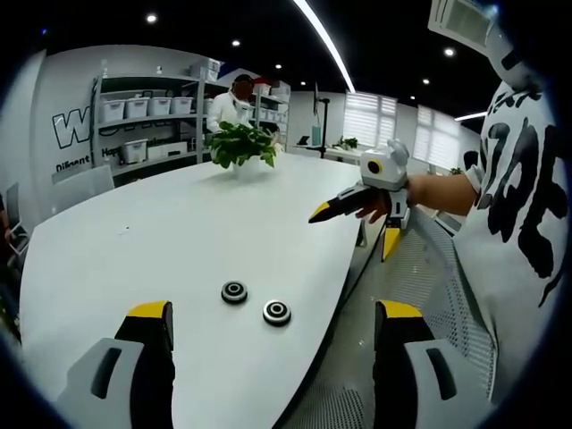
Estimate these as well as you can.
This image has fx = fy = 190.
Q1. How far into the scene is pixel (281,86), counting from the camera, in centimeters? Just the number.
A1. 380.2

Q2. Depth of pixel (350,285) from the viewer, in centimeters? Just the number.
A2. 36.4

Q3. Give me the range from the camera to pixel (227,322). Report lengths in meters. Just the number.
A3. 0.250

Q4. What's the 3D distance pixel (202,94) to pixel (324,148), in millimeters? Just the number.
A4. 1806

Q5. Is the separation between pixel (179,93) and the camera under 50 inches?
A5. No

